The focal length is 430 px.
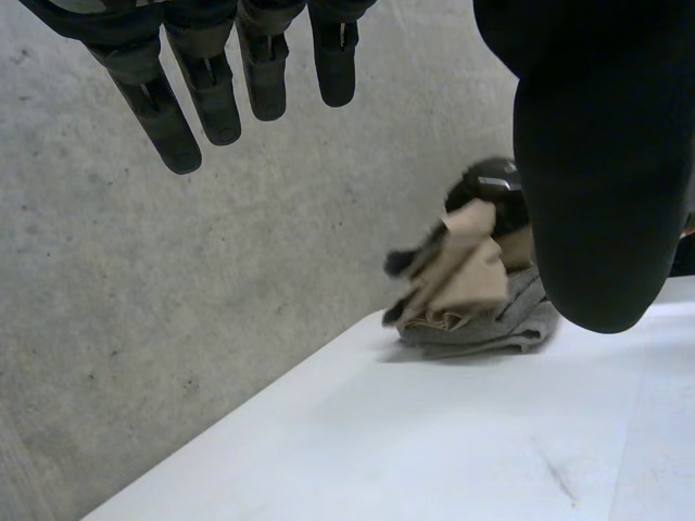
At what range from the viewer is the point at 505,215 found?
20.65 inches

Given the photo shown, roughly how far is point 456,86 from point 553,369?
120.2cm

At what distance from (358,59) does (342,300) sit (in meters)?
0.611

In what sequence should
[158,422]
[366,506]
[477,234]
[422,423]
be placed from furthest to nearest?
[158,422], [477,234], [422,423], [366,506]

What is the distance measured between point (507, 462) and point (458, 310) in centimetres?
21.9

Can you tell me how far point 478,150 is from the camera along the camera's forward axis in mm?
1472

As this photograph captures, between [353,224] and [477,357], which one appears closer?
[477,357]

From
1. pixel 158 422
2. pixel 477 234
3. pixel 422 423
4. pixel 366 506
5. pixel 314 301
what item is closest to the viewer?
pixel 366 506

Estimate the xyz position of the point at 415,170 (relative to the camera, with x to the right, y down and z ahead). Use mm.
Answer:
(183, -256, 1171)

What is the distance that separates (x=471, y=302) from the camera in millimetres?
528

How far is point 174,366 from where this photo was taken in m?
0.630

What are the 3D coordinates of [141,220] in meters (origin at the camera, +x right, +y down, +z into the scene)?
(-0.305, -0.064, 0.626)

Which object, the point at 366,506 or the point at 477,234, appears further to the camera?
the point at 477,234

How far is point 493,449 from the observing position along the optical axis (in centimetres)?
37.5

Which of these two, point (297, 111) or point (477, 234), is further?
point (297, 111)

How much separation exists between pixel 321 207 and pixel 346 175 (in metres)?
0.121

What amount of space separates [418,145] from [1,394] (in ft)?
3.434

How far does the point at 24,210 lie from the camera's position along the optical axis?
0.525m

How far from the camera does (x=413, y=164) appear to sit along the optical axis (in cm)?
116.7

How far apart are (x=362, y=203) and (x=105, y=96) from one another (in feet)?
1.795

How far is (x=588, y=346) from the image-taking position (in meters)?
0.487

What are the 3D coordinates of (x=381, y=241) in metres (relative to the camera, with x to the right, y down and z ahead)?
(0.079, -0.054, 1.023)

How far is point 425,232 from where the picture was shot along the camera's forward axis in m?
1.159
